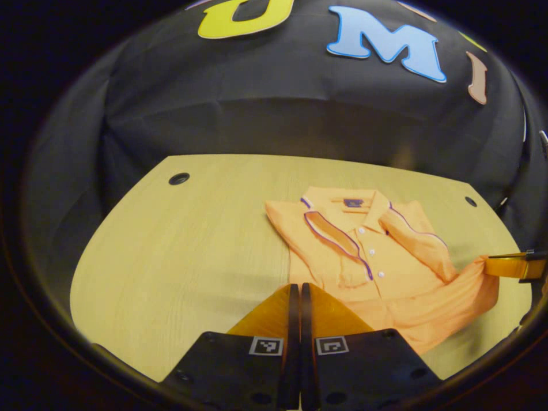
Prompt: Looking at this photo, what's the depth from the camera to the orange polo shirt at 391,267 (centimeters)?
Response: 21.9

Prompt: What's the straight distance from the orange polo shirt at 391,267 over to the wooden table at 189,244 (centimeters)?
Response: 32.0

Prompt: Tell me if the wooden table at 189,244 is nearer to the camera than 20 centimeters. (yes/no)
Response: no

